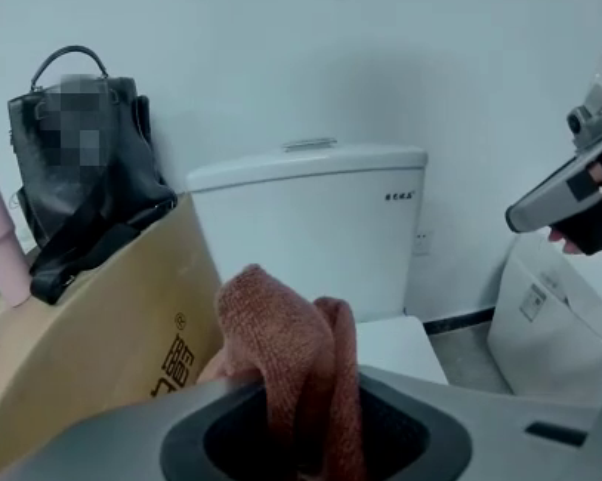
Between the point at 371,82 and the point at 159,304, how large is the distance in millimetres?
597

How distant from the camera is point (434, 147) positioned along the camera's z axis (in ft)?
1.554

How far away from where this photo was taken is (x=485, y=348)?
0.664 m

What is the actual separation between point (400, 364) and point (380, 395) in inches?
11.81

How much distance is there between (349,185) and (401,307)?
0.270m

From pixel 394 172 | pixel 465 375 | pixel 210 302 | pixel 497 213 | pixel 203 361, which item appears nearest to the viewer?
pixel 394 172

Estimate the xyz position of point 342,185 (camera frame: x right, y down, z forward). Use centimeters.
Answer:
(5.7, -7.6, 30.3)

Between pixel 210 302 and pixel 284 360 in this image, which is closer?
pixel 284 360

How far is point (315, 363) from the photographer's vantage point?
78mm

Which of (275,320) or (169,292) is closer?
(275,320)

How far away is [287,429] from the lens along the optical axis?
68 millimetres

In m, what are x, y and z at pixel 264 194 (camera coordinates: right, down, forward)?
(-0.051, -0.064, 0.306)

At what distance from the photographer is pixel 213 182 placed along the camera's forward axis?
0.969 feet

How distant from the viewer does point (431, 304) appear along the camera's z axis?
69.9 centimetres

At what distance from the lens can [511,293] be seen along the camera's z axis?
544mm

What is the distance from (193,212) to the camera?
0.496 meters

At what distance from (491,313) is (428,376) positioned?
2.591 feet
